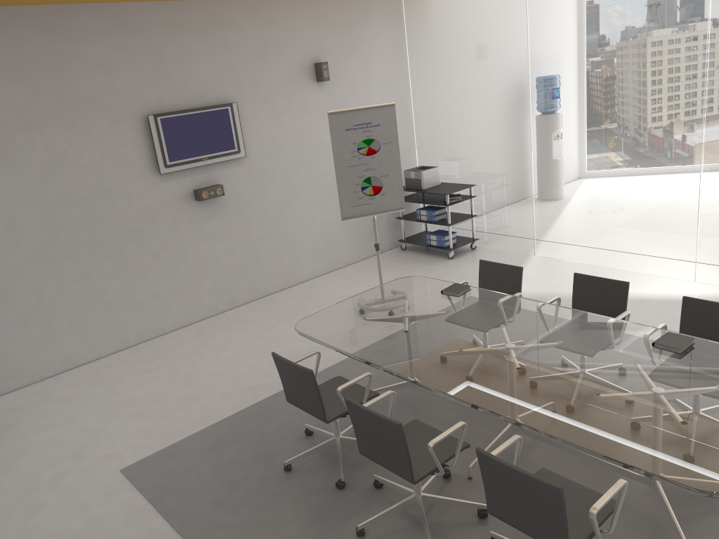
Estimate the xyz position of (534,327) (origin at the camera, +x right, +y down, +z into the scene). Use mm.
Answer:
(1133, 375, 4026)

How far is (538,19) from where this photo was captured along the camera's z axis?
673cm

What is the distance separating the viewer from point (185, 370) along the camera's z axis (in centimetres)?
574

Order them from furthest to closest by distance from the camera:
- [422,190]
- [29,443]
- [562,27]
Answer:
[422,190] > [562,27] > [29,443]

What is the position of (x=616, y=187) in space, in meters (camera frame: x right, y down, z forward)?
(2.73, -0.87, 6.62)

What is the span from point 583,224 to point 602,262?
464 mm

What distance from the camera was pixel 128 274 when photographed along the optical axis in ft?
20.6

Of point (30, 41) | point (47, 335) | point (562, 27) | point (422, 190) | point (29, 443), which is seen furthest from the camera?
point (422, 190)

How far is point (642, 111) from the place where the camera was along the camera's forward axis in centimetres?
619

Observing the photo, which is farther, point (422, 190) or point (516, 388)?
point (422, 190)

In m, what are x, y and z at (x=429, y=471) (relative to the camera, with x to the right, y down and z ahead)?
(0.36, 1.05, 3.22)

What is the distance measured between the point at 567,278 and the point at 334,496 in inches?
160

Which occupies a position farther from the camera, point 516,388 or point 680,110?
point 680,110

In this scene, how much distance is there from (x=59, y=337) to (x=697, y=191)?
247 inches

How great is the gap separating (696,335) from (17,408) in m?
5.38

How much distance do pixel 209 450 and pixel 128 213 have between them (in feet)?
9.31

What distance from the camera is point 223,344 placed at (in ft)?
20.3

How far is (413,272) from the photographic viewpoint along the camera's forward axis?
7.60m

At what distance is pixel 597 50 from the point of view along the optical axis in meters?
6.34

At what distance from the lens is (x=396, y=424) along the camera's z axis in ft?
9.88

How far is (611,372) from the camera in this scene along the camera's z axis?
3.38 metres

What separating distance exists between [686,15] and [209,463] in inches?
219

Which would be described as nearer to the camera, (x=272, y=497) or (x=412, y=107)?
(x=272, y=497)
